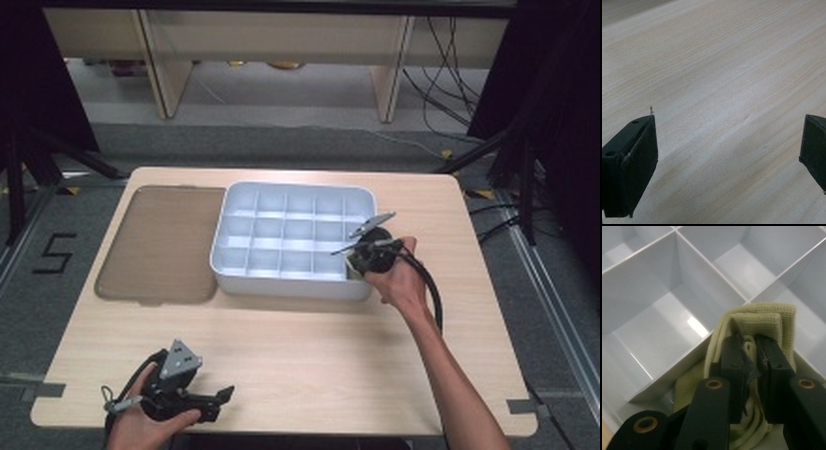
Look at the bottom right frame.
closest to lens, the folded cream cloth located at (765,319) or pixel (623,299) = folded cream cloth located at (765,319)
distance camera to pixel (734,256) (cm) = 18
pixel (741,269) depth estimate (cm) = 18
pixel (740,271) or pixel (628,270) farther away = pixel (740,271)
